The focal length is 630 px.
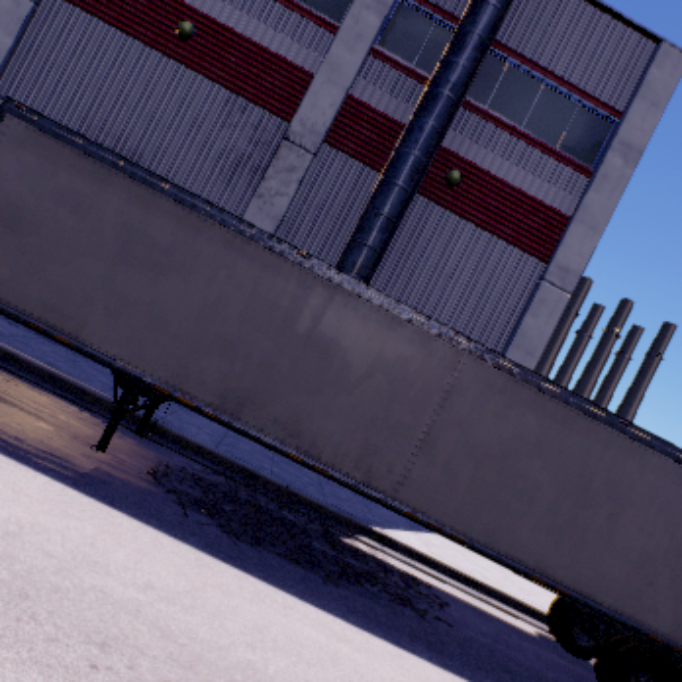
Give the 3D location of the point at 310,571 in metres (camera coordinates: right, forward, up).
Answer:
(-0.42, 8.61, -3.24)

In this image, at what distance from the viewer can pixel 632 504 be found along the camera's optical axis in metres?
9.55

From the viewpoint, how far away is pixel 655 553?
953cm

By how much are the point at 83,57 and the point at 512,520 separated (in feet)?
50.8

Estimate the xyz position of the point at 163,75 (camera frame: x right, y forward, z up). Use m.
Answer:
(-4.66, 16.84, 6.93)

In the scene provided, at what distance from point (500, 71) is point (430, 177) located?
362cm

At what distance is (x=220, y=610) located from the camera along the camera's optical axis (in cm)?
600

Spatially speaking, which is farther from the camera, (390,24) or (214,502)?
(390,24)

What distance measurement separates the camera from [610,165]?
17727mm

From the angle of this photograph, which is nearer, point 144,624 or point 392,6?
point 144,624

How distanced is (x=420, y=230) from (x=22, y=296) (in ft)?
35.9

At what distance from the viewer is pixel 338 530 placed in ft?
38.9

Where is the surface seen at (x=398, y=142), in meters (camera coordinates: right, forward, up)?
(1.44, 15.85, 4.89)

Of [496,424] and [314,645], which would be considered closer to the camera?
[314,645]

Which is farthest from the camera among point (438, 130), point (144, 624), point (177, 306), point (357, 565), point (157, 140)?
point (157, 140)

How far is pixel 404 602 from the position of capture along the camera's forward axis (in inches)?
370

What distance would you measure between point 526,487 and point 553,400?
1.38m

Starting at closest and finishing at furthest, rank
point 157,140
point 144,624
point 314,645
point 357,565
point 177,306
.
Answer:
1. point 144,624
2. point 314,645
3. point 177,306
4. point 357,565
5. point 157,140

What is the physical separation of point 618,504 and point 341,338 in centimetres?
495

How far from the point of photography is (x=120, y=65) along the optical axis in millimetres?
16753

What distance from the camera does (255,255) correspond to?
369 inches

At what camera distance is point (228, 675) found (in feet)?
16.1

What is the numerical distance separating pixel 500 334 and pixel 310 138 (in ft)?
24.3
